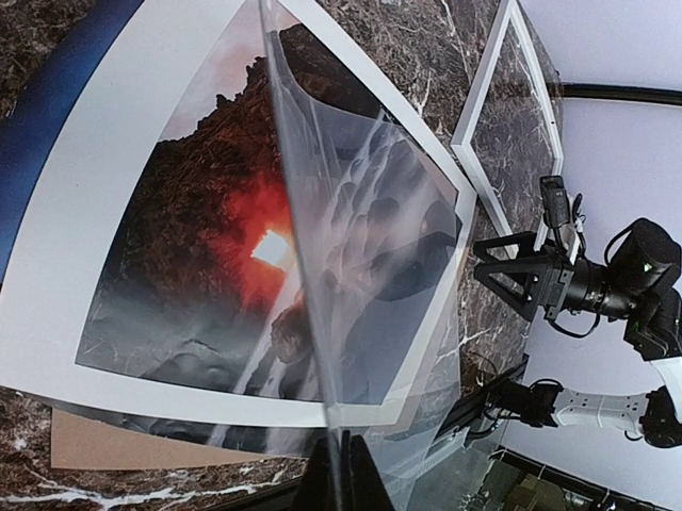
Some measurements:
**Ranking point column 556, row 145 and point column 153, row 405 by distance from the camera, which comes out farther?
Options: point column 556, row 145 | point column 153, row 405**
point column 556, row 145

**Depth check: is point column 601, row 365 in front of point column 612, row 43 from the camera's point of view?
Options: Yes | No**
No

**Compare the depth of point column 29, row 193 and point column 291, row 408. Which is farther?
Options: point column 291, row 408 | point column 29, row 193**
point column 291, row 408

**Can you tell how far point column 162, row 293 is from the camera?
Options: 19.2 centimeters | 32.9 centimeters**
19.2 centimeters

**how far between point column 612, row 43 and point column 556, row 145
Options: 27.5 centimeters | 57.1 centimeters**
27.5 centimeters

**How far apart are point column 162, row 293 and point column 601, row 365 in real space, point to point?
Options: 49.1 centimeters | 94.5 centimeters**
94.5 centimeters

